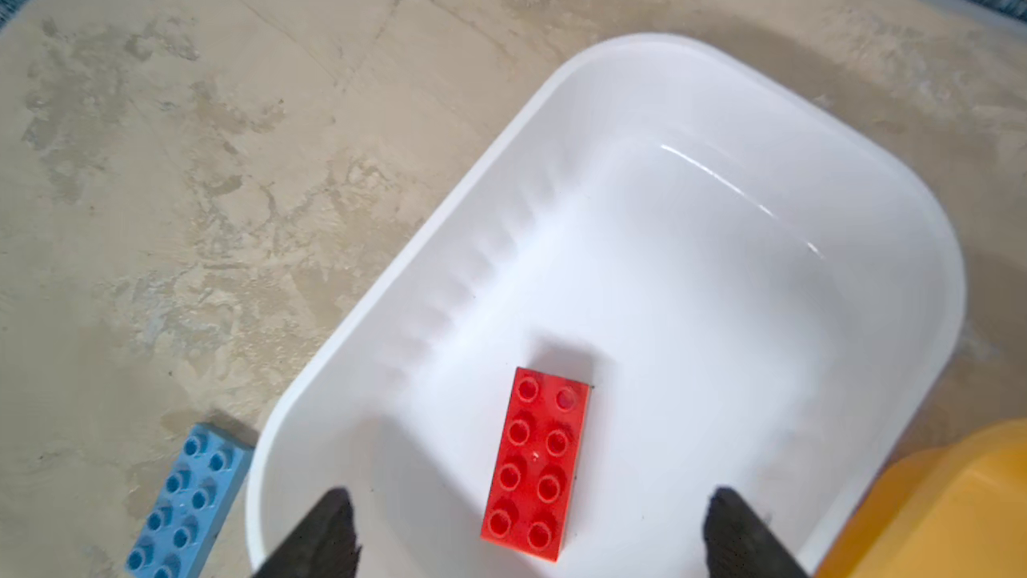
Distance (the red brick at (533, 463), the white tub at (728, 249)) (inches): 5
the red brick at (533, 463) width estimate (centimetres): 3
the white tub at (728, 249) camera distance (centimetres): 25
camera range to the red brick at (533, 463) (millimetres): 215
